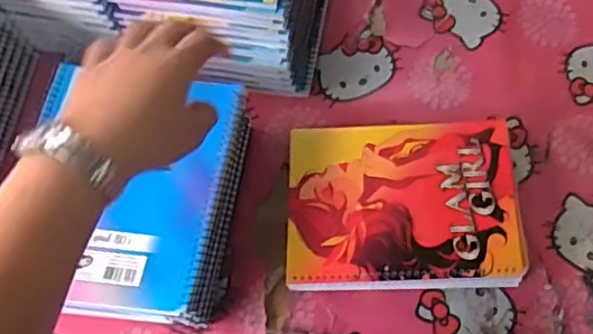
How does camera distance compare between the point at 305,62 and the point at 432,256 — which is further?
the point at 305,62

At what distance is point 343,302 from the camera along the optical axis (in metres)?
0.550

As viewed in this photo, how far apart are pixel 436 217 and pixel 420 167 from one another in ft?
0.161

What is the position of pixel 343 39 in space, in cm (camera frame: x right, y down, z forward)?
(5.1, -13.1, 65.8)

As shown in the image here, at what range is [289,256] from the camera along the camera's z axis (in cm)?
53.8

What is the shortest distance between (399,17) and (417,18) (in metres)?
0.019

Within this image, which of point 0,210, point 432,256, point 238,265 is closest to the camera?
point 0,210

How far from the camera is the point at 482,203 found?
532 mm

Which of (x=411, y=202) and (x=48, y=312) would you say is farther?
(x=411, y=202)

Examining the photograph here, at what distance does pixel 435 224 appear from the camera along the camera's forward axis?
1.740 feet

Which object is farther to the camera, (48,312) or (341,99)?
(341,99)

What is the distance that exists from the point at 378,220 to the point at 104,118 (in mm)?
237

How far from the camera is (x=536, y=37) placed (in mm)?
629

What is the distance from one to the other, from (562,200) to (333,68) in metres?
0.262

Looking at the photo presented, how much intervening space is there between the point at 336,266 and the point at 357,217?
0.046 m

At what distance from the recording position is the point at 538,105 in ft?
1.957

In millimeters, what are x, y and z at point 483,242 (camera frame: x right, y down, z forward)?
(160, 65, 516)

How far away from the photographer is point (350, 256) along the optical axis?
53.1cm

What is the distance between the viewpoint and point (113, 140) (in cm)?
40.9

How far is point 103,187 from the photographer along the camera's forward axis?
0.404 meters

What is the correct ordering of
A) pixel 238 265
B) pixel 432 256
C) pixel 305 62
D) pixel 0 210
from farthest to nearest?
pixel 305 62 > pixel 238 265 > pixel 432 256 > pixel 0 210

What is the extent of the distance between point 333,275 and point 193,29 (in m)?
0.221

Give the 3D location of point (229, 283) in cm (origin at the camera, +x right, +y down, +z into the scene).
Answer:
(-5.7, 10.4, 57.2)
